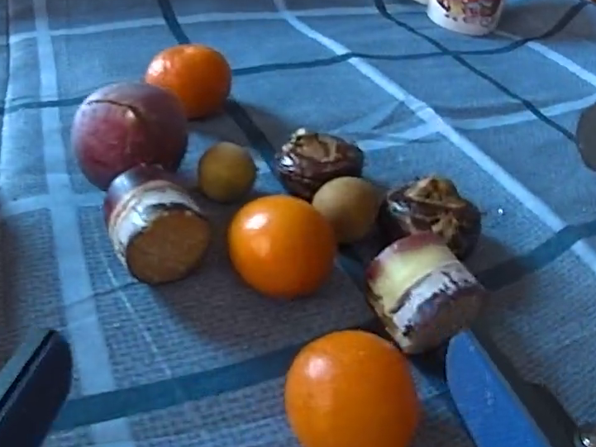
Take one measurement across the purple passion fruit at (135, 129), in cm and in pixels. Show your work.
Real span ≈ 5.0 cm
Edges: (72, 146), (186, 117)
Apparent span = √((186 − 72)² + (146 − 117)²) = 118 px
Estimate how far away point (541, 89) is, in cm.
35.1
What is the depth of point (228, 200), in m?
0.218
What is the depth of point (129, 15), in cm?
38.8
